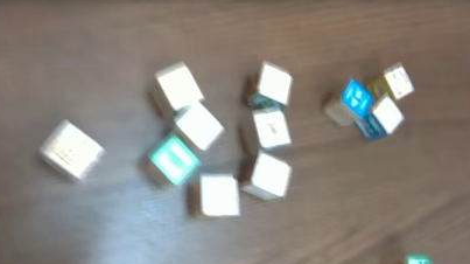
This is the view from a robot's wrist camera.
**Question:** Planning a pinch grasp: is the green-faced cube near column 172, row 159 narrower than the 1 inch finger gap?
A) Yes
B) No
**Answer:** B)

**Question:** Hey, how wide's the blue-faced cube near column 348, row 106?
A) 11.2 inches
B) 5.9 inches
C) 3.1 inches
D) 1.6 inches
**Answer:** D)

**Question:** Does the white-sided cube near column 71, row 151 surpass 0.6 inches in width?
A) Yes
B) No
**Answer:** A)

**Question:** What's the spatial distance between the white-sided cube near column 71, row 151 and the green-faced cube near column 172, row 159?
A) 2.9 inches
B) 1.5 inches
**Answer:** A)

